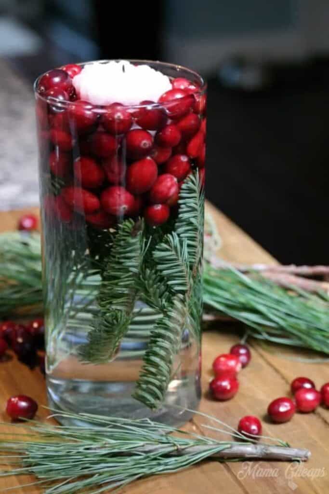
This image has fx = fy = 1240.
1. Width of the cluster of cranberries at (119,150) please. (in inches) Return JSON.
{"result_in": 3.5}
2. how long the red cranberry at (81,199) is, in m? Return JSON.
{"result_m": 0.023}
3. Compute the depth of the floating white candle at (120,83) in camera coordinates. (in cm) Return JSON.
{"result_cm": 66.8}
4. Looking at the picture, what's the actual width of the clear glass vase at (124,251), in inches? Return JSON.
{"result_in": 3.5}
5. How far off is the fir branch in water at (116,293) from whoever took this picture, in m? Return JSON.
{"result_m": 0.694}
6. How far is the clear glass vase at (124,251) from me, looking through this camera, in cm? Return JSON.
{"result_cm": 68.1}
